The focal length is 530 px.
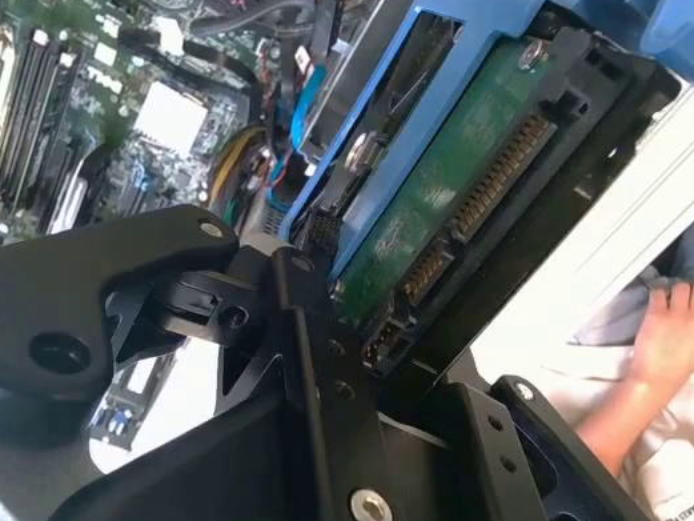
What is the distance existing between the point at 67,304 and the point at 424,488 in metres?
0.06

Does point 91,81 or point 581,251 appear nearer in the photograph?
point 91,81

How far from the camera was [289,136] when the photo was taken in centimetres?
34.1

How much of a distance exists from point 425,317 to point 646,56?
0.181 ft

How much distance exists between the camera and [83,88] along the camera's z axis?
398 mm

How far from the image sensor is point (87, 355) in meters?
0.07

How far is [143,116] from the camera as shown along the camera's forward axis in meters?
0.40

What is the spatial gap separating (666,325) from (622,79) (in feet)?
2.37

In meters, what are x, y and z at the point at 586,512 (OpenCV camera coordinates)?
(0.044, 0.046, 0.095)

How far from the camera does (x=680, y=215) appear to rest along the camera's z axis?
1.608 ft

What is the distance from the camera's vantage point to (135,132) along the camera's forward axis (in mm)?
413

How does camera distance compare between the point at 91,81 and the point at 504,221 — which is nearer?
the point at 504,221

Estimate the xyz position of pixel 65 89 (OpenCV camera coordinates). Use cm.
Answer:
(-21.0, -12.8, 39.1)

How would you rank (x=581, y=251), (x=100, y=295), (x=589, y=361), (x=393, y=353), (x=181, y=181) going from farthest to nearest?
(x=589, y=361), (x=581, y=251), (x=181, y=181), (x=393, y=353), (x=100, y=295)

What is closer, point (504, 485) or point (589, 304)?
point (504, 485)

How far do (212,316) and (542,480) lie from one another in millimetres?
74

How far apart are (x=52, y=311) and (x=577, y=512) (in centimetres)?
9.6

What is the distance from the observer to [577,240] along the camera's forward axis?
498mm

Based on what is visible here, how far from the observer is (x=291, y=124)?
33.3cm

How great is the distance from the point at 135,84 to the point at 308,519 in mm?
406

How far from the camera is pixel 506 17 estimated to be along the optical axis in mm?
103

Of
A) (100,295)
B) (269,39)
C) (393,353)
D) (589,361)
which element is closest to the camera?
(100,295)

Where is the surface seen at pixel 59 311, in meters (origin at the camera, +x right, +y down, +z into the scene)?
(-0.039, 0.007, 0.070)
